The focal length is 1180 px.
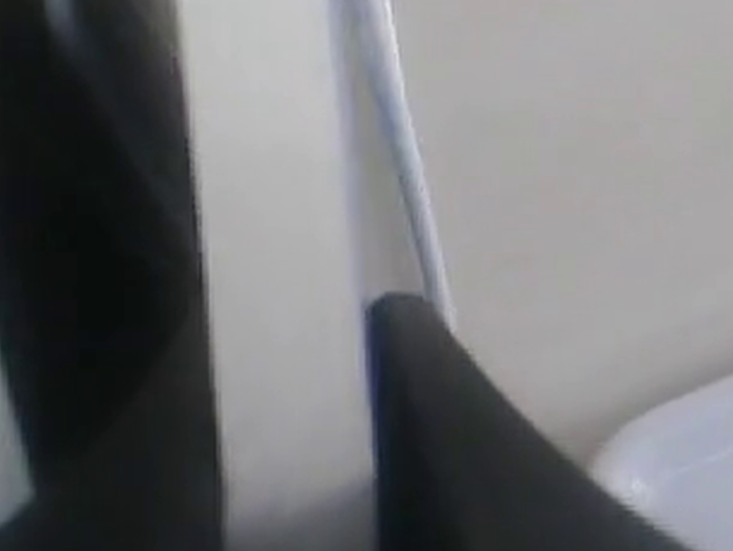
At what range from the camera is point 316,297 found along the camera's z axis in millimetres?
91

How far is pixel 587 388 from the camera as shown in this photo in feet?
1.01

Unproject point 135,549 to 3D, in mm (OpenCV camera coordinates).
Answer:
(-14, 16, 73)

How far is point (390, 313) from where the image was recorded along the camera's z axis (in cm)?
11.2

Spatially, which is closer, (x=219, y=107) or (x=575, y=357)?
(x=219, y=107)

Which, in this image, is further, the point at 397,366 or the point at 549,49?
the point at 549,49

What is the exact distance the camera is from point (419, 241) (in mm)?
306

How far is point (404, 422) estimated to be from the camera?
0.308 ft

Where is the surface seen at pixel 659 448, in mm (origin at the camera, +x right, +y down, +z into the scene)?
(71, 41, 300)

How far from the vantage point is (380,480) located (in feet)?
0.34

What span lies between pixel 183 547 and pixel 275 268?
24 millimetres

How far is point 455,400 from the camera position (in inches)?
3.76

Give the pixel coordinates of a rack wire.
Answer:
(380, 80)

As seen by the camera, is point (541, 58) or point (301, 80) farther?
point (541, 58)

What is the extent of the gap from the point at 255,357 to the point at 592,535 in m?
0.03

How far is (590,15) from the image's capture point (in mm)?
301

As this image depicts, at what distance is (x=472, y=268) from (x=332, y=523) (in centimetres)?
21.9
